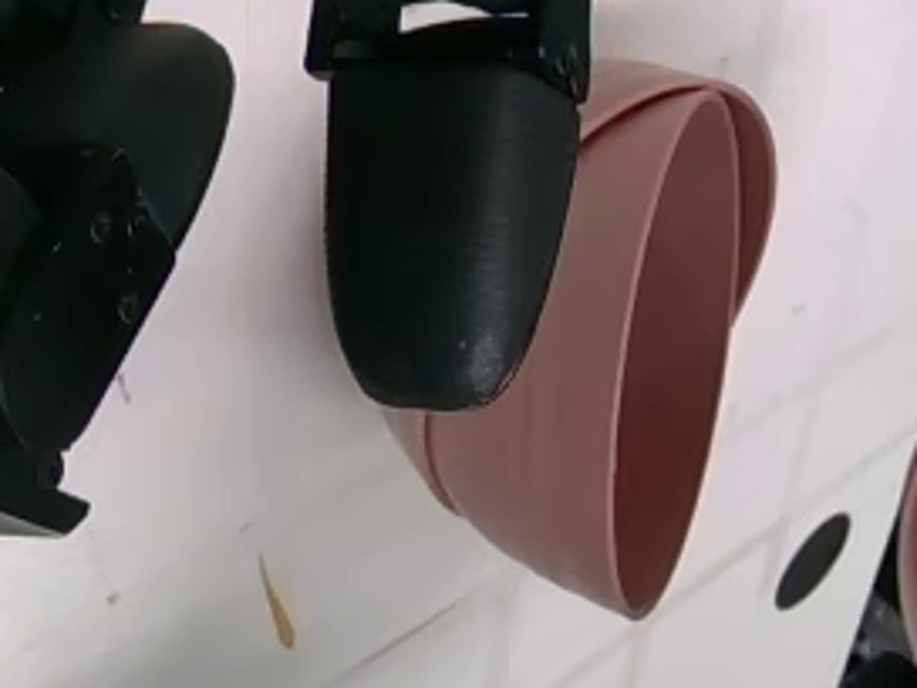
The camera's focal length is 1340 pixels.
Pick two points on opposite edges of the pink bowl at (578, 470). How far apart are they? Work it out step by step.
Real size ≈ 12.2 cm
Edges: (502, 548), (758, 111)
Size in the image = √((758 - 502)² + (548 - 111)²) = 506 px
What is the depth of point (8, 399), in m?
0.101
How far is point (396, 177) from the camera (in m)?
0.142
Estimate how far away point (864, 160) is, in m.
0.510
